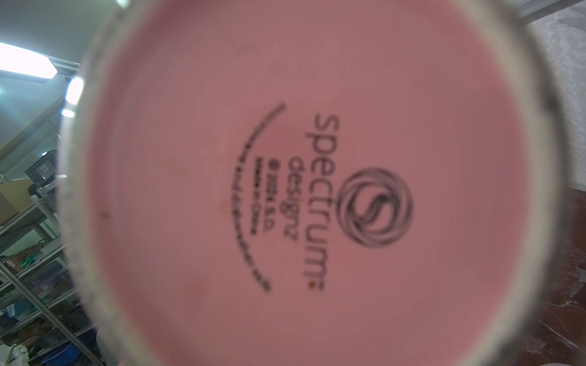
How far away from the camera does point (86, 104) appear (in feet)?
0.181

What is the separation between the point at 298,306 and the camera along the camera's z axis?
0.184ft

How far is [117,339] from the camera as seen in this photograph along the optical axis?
0.173 feet

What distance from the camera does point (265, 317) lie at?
0.184 feet

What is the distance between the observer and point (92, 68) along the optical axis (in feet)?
0.179

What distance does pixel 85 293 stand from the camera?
5.4cm

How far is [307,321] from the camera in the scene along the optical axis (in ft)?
0.181
